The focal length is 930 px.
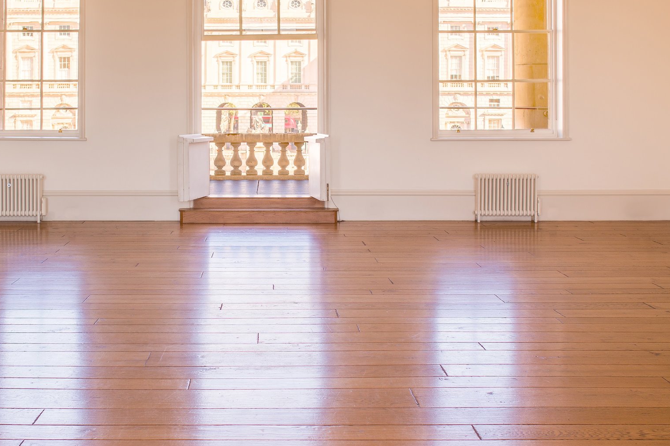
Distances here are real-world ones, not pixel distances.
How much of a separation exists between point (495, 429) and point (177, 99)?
730cm

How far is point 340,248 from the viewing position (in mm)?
8073

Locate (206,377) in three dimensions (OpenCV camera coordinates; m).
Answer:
(-0.55, 0.66, 3.93)

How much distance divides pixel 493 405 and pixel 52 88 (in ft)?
25.6

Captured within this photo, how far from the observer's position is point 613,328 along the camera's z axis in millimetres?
5018

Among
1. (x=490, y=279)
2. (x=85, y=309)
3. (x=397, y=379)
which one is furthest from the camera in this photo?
(x=490, y=279)

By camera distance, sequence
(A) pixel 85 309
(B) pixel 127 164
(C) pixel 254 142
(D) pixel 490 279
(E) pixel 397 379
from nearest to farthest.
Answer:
(E) pixel 397 379, (A) pixel 85 309, (D) pixel 490 279, (B) pixel 127 164, (C) pixel 254 142

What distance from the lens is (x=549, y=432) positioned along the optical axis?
3.30 m

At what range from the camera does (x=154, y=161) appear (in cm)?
1003

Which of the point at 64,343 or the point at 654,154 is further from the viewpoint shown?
the point at 654,154

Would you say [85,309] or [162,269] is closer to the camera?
[85,309]

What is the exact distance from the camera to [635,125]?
10.3m

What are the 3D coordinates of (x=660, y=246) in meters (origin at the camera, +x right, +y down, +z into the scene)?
(2.85, 0.21, 8.33)

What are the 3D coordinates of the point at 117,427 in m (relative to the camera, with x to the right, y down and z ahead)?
(-0.78, 0.73, 3.27)

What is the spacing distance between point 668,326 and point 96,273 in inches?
151

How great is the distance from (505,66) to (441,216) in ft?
6.06

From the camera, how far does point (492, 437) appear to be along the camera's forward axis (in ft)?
10.6

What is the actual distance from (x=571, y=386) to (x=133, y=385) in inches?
71.3

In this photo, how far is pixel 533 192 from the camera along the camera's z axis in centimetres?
1021

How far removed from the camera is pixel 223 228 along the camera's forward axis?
9.51 m

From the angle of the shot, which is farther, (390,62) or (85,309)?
(390,62)

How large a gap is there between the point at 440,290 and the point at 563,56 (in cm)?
502

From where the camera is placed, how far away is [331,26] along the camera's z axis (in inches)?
393
